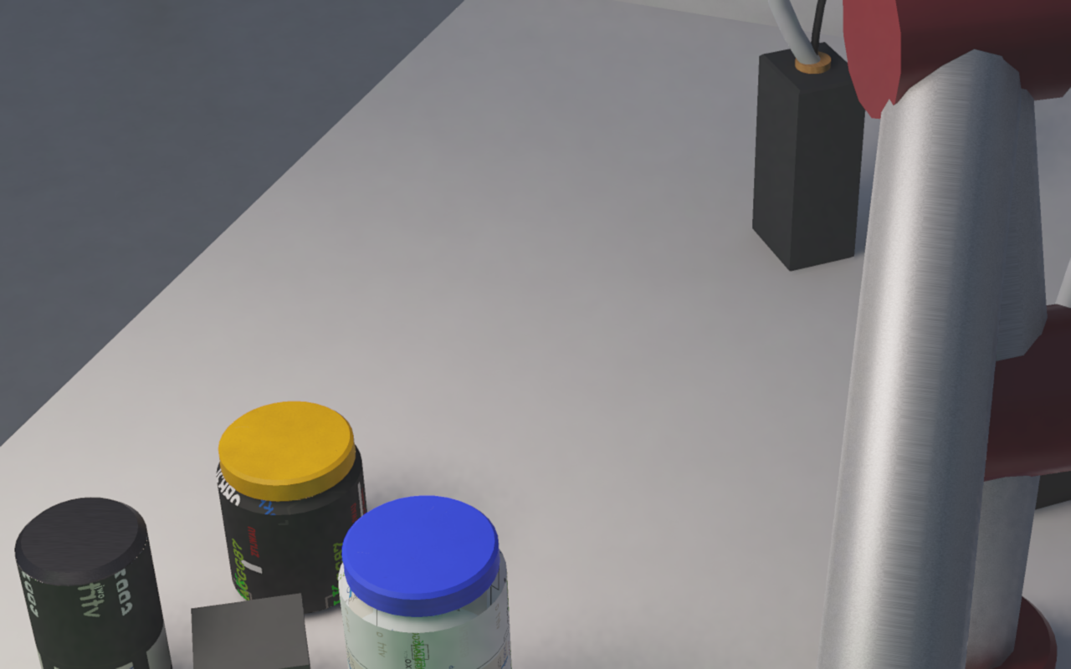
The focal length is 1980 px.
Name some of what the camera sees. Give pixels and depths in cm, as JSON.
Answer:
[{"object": "jar", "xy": [424, 588], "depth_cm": 92.6}]

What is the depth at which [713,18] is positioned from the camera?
1.723 metres

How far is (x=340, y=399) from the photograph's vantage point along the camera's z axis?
1.285 metres

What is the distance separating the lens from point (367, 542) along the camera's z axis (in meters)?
0.954

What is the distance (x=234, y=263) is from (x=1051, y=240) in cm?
58.5

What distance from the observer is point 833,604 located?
0.842 m

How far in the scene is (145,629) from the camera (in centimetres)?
100.8

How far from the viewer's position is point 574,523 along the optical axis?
46.35 inches

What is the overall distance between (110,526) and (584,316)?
44.8 cm

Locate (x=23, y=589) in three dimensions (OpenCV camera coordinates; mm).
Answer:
(-256, 127, 992)

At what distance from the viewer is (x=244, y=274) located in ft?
4.624

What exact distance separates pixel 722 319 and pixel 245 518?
40.7cm

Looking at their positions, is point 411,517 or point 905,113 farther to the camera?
point 411,517

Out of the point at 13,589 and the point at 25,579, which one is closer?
the point at 25,579

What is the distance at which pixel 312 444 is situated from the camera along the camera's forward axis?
3.565 ft

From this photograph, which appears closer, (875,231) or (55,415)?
(875,231)

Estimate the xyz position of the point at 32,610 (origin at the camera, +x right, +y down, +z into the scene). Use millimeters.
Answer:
(-252, 139, 994)

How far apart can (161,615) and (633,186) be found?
1.955 ft
